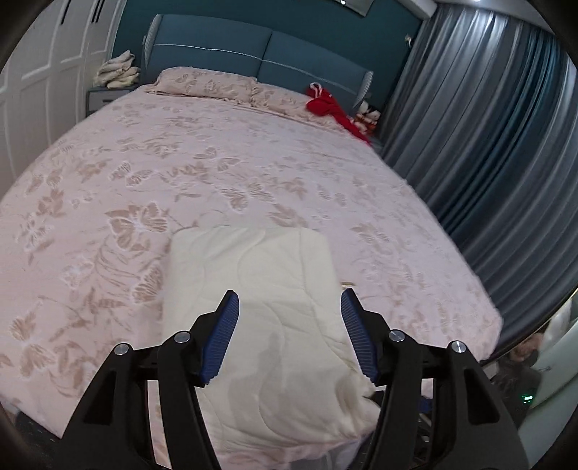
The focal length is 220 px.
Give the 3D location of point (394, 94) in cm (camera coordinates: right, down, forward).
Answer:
(109.8, -146.9, 178.7)

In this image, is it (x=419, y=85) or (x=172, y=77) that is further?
(x=419, y=85)

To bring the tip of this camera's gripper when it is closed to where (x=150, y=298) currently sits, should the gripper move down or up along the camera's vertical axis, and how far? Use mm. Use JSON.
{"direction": "down", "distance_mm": 62}

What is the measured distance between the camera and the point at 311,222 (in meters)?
0.563

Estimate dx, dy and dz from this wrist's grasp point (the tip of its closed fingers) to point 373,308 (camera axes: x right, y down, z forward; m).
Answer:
(0.175, 0.118, 0.291)

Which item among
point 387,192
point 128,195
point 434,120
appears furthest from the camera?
point 434,120

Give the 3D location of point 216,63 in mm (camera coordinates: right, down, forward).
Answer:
(-537, -1264, 1213)

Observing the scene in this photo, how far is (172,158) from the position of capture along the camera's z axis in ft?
1.834

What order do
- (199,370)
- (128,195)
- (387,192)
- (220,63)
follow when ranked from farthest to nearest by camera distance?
(220,63) > (387,192) > (128,195) > (199,370)

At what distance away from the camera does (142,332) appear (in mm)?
242

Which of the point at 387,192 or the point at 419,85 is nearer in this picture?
the point at 387,192

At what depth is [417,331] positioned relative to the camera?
41.0cm

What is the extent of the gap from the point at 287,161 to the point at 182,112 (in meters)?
0.590

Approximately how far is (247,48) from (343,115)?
916 mm

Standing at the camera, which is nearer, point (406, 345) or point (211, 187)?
point (406, 345)

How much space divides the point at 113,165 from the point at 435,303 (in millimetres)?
967

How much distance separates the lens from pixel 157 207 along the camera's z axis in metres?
0.415

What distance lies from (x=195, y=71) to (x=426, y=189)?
1880mm

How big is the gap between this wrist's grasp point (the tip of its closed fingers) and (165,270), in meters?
0.288

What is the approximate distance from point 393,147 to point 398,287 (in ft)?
5.807

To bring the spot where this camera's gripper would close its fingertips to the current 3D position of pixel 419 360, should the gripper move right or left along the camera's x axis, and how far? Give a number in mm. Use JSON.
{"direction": "right", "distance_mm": 46}

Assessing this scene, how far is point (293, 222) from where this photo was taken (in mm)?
537

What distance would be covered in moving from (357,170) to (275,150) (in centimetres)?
43.5

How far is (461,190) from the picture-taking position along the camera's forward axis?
1181 millimetres

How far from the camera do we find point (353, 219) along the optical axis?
65.6 centimetres

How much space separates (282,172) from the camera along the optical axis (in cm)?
70.2

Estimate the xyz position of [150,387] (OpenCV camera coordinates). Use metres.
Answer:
(-0.174, 0.191, 0.191)
